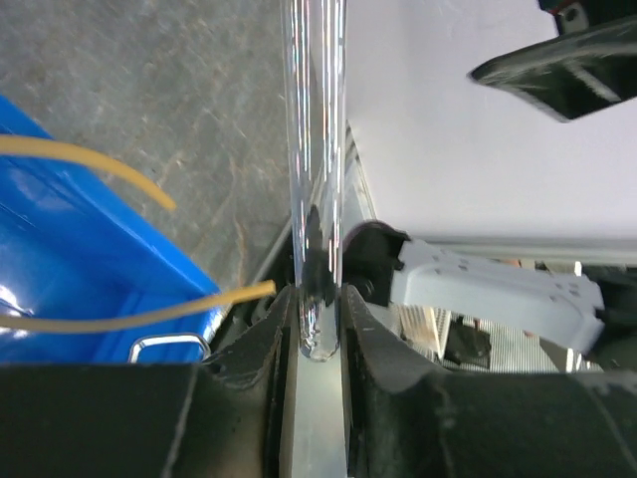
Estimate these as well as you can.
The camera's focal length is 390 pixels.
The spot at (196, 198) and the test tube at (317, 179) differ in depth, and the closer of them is the test tube at (317, 179).
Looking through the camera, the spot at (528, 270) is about 40.6 centimetres away.
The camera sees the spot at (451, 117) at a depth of 60.6 centimetres.
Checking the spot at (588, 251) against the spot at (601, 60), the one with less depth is the spot at (601, 60).
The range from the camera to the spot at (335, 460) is 64.9 centimetres.
